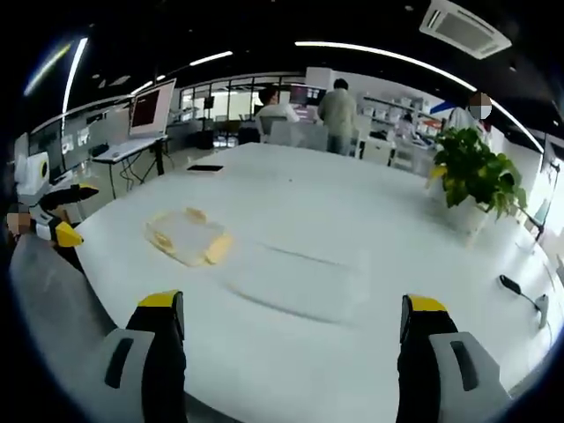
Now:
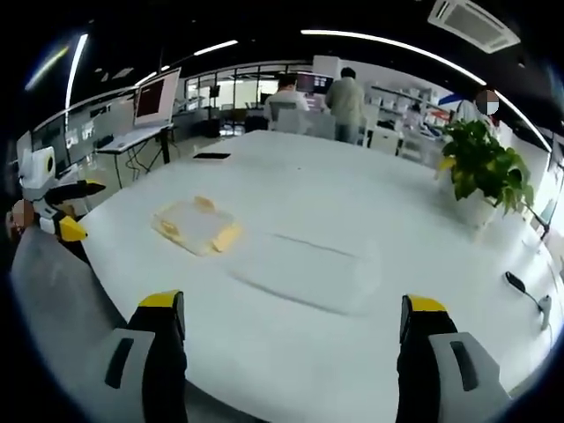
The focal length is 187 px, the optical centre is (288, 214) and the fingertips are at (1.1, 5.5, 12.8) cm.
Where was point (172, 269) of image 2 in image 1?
[165, 279]
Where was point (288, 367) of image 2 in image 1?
[283, 375]
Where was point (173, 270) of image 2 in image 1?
[166, 281]
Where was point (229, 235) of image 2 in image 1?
[221, 246]
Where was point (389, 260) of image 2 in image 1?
[380, 269]
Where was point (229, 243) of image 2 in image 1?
[221, 255]
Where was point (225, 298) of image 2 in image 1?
[218, 308]
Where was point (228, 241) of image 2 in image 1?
[220, 253]
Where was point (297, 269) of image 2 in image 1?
[289, 280]
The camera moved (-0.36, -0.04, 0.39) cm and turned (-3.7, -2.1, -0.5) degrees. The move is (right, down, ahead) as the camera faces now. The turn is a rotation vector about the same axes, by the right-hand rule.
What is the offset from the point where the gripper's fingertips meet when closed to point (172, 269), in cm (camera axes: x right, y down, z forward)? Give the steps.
In image 1: (165, 279)
Lens distortion: too large to triangulate
Depth ~ 23.6 cm
Right of the camera ~ -17.7 cm
Down from the camera ~ 8.3 cm
From the fingertips = (right, down, depth) - fingertips = (-17.7, 8.3, 23.6) - (1.1, 5.5, 12.8) = (-18.8, 2.8, 10.8) cm
Is that point where the fingertips would close? no
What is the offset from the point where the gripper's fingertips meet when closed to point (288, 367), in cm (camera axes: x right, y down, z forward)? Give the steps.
In image 1: (283, 375)
Lens distortion: too large to triangulate
Depth ~ 14.7 cm
Right of the camera ~ 0.0 cm
Down from the camera ~ 15.9 cm
From the fingertips = (right, down, depth) - fingertips = (0.0, 15.9, 14.7) - (1.1, 5.5, 12.8) = (-1.1, 10.4, 1.9) cm
Is that point where the fingertips would close? no
